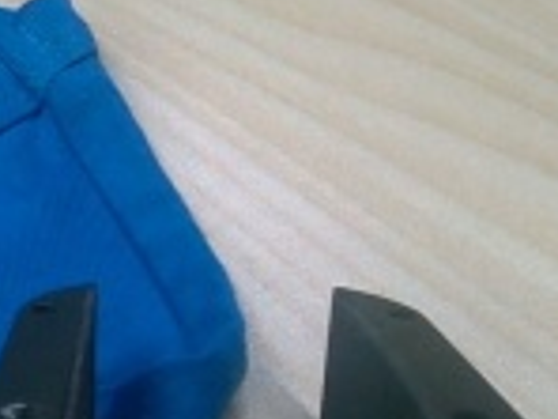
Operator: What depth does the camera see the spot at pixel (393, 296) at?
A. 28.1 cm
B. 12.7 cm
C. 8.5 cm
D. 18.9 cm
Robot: B
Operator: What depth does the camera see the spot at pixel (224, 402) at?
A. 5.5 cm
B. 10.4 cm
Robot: B
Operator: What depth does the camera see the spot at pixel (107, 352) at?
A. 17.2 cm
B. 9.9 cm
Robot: B
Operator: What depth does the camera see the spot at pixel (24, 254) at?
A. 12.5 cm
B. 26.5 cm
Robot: A
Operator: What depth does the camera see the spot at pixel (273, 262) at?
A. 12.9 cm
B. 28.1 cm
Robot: A
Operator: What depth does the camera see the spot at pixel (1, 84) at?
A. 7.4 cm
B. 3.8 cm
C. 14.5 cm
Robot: C
